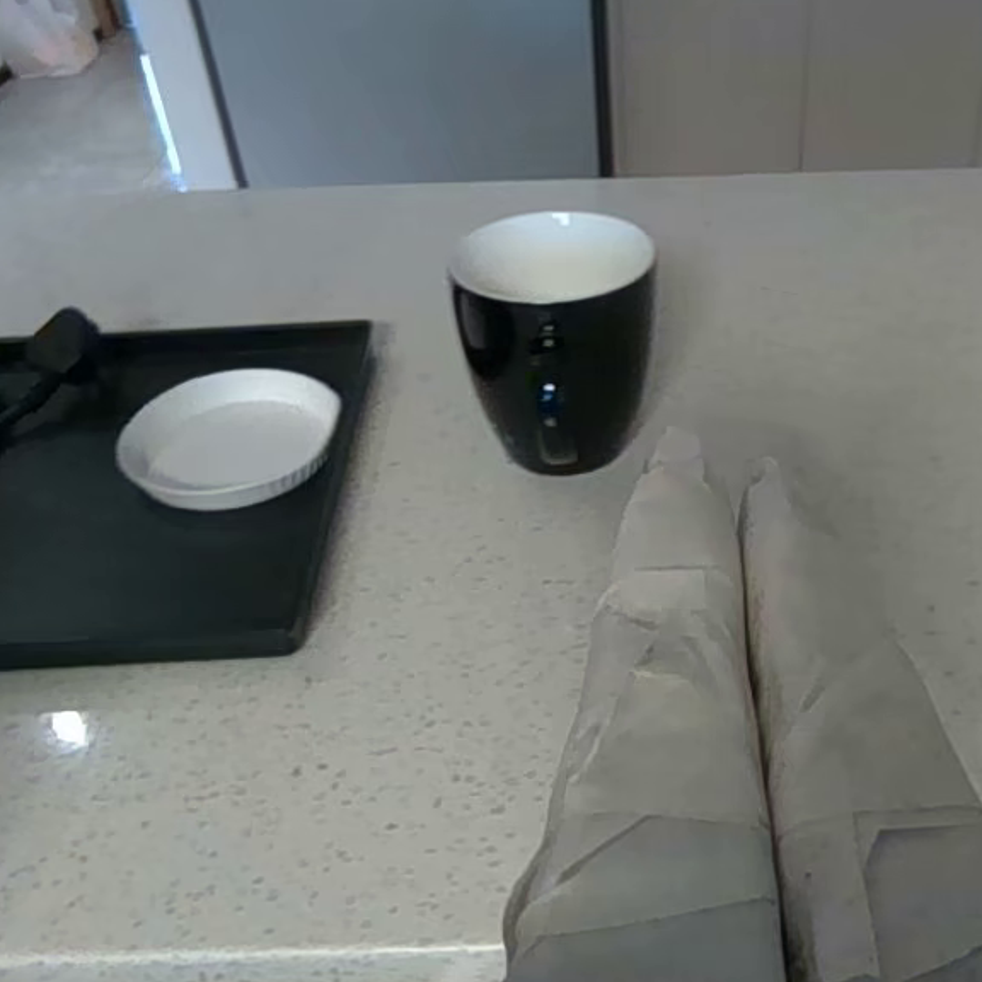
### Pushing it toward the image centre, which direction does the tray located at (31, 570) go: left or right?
right

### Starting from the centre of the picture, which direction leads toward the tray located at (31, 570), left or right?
left

